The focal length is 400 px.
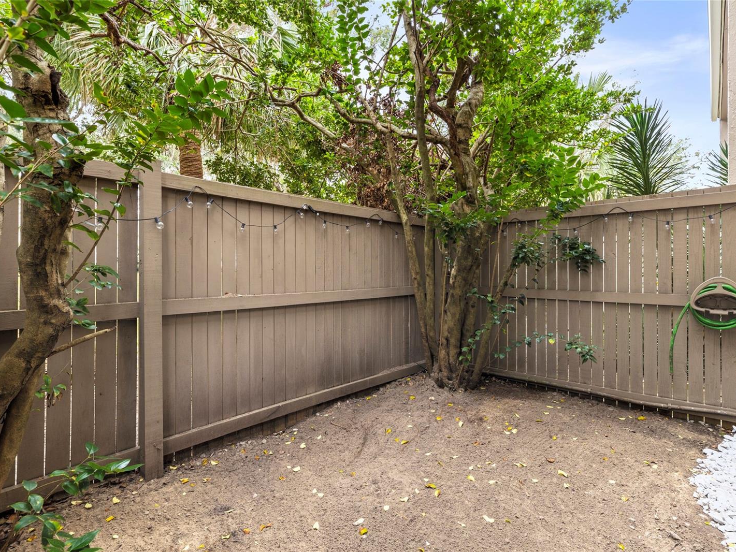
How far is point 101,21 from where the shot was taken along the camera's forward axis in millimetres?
3276

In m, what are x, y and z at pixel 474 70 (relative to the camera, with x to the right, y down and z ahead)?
(0.72, -1.38, 2.69)

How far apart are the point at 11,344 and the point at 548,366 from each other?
10.9ft

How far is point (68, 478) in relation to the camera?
166 cm

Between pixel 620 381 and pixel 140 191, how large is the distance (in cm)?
330

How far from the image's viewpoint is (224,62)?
4.01 metres

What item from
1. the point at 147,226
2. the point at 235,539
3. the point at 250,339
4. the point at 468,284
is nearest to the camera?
the point at 235,539

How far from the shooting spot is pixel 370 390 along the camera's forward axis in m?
3.29

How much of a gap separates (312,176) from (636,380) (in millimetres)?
3519

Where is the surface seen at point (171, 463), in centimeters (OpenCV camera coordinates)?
(-106, 102, 222)

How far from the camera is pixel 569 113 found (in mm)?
3382

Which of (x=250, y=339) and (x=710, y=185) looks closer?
(x=250, y=339)

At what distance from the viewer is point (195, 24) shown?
9.73 ft

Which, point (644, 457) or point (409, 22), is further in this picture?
point (409, 22)

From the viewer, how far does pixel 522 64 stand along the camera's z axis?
9.14 feet

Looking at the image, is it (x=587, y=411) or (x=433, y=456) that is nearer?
(x=433, y=456)

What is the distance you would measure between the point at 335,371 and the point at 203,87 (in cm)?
230

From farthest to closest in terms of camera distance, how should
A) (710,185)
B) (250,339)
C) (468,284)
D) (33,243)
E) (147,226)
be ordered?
(710,185), (468,284), (250,339), (147,226), (33,243)

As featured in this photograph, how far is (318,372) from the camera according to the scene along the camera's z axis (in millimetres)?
2935

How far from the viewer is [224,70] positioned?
419 centimetres

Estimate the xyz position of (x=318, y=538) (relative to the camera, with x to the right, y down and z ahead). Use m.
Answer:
(-0.20, 1.08, 1.66)

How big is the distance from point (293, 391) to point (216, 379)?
0.58 m

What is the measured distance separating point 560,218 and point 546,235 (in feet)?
1.15
